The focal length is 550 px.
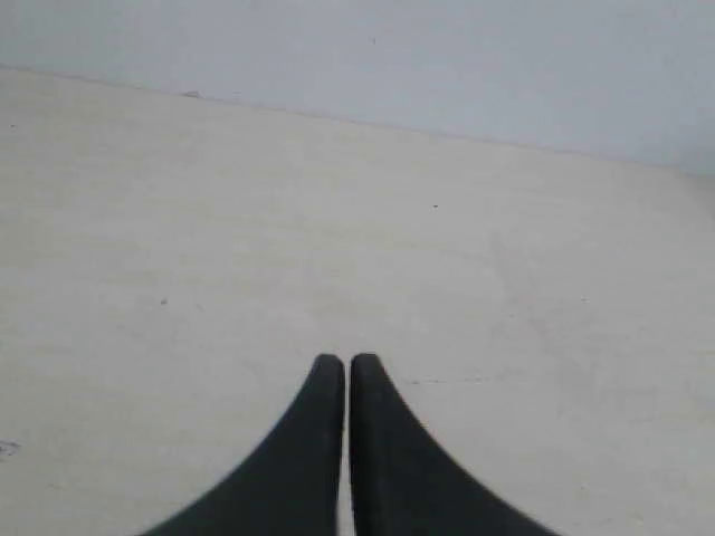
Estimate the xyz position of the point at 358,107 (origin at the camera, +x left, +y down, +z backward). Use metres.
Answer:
(-0.002, -0.164, -0.643)

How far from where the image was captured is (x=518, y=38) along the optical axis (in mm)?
581

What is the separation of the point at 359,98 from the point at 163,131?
0.717ft

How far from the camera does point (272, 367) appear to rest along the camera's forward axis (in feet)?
1.069

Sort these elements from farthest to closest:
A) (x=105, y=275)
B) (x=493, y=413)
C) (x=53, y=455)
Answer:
(x=105, y=275) > (x=493, y=413) > (x=53, y=455)

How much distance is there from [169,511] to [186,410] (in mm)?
56

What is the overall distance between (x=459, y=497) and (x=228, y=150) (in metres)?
0.519

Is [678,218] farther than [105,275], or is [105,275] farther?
[678,218]

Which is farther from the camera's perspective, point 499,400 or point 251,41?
point 251,41

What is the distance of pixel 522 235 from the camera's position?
0.487 m

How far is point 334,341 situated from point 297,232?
0.123 m

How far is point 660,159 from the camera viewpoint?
2.133 feet

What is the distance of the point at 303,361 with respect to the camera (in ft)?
1.093

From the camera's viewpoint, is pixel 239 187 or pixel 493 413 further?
pixel 239 187

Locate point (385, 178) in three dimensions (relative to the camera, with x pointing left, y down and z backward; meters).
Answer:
(-0.029, -0.069, -0.544)

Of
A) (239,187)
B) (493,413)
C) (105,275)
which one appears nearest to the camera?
(493,413)

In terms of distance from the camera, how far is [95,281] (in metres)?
0.369

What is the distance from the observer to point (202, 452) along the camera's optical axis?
276 mm

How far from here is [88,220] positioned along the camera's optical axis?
425 mm

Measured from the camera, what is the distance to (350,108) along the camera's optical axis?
64.5cm

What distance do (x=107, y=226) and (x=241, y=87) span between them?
28.2 centimetres

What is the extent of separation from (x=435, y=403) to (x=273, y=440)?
25.3 cm

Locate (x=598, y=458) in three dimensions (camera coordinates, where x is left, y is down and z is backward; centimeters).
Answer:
(-13.2, 11.5, -30.4)
